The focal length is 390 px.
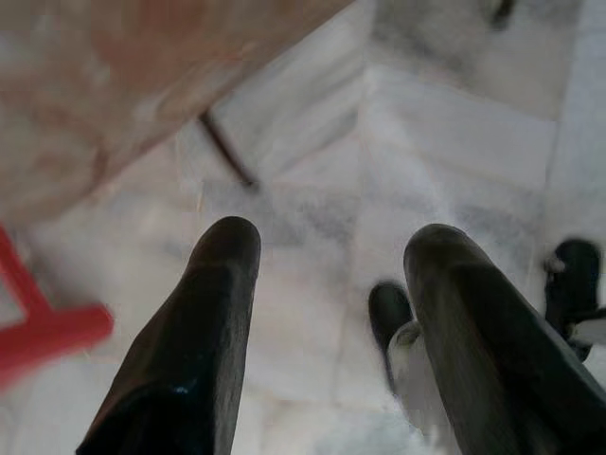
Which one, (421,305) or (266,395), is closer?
(421,305)

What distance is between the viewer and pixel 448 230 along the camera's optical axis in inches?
3.89

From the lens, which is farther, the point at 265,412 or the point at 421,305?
the point at 265,412

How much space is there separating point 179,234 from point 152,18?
454mm

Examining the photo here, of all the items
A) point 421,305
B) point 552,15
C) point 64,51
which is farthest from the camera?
point 552,15

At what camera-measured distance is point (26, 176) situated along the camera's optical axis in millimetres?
332

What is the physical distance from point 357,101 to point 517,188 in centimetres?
29.7

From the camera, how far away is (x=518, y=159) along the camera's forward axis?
2.028 ft

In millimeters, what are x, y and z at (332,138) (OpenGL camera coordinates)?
(47, 148, -642)

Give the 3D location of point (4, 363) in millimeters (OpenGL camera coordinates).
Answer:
(-393, -178, -500)

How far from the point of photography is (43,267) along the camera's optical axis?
71.9 centimetres

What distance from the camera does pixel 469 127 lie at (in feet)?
2.047

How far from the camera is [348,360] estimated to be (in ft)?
2.102

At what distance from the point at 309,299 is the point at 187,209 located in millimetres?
263

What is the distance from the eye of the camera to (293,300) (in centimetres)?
65.0

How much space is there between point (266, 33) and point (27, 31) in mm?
192

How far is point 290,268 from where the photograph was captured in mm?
650
